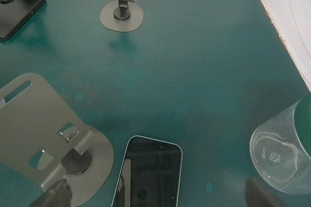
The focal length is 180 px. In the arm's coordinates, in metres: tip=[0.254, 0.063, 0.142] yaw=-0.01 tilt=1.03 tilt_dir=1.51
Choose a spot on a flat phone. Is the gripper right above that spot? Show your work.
Flat phone: at (143, 197)
Going straight down, the gripper lands at: (144, 198)
Offset right in the image ~ -0.002 m
Offset up in the image ~ 0.002 m
Image right, in the arm's axes = (cos(yaw), sin(yaw)) = (cos(-0.01), sin(-0.01)) = (1.000, -0.010)
Image up, in the arm's axes = (-sin(yaw), cos(yaw)) = (0.010, 1.000)
Move = offset right * image right + offset up * image up = -0.002 * (1.000, -0.010) + 0.002 * (0.010, 1.000) = (-0.002, 0.002) m
Goal = tip + move = (0.254, 0.063) + (-0.002, 0.002) = (0.252, 0.065) m
Length of the move = sqrt((-0.002)**2 + 0.002**2) = 0.003 m
Lined up (within 0.02 m)? 0.003 < 0.02, so yes
